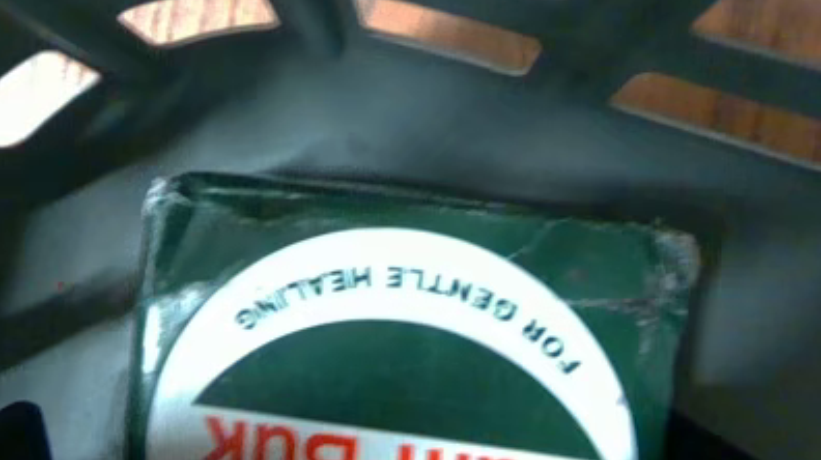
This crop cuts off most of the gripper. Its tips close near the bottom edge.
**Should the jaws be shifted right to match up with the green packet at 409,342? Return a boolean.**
True

